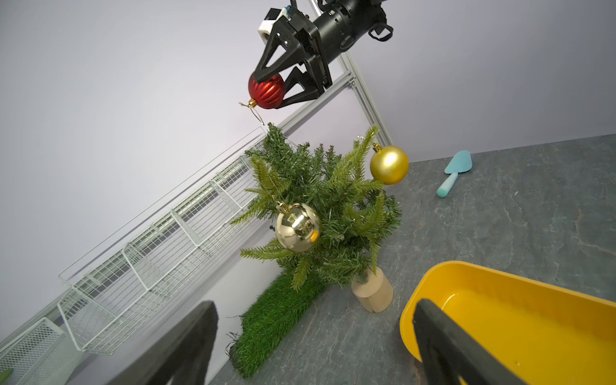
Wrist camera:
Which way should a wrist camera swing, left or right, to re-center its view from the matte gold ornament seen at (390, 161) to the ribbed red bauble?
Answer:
Left.
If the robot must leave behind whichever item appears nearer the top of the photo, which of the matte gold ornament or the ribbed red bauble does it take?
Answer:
The matte gold ornament.
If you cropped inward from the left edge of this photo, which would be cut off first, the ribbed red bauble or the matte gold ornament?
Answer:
The ribbed red bauble.
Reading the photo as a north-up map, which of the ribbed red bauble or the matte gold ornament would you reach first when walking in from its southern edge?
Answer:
The matte gold ornament.
